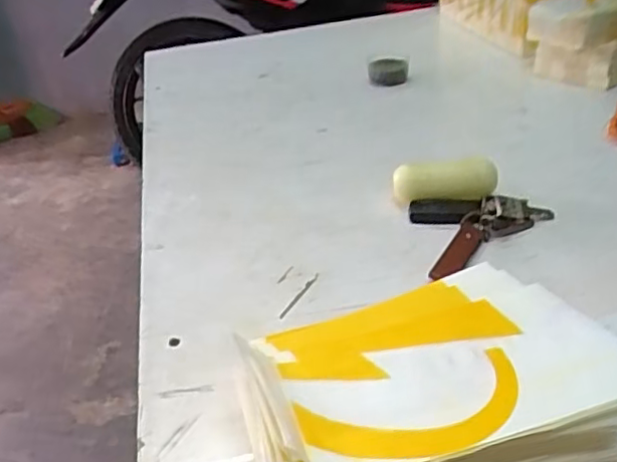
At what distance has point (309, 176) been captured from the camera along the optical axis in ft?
2.403

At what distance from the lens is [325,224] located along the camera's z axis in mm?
619

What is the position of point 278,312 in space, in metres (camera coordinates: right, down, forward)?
(-0.024, 0.067, 0.524)

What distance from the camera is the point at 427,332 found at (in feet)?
1.242

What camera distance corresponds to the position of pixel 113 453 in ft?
4.227

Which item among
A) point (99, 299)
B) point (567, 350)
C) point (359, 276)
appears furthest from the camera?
point (99, 299)

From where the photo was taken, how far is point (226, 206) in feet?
2.282

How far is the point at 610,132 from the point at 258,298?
454 millimetres

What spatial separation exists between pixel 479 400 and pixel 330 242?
29.5cm

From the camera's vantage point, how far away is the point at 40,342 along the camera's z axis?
163.3cm

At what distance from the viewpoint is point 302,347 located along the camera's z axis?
38.6cm

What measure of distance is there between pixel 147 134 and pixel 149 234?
30.5 centimetres

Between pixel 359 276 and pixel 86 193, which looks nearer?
pixel 359 276

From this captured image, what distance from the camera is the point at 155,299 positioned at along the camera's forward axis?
0.552 metres

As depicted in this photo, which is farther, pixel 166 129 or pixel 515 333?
pixel 166 129

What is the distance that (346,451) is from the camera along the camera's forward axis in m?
0.296

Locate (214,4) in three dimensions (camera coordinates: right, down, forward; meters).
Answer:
(-0.295, -0.712, 2.007)

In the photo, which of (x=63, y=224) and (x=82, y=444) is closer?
(x=82, y=444)

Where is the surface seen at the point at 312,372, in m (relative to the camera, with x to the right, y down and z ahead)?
(0.002, 0.080, 0.360)

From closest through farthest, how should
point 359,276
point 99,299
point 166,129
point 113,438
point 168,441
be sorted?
point 168,441
point 359,276
point 166,129
point 113,438
point 99,299

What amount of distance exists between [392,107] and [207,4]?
1367 mm

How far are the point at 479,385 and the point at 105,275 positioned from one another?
1.668 m

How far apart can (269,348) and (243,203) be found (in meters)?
0.325
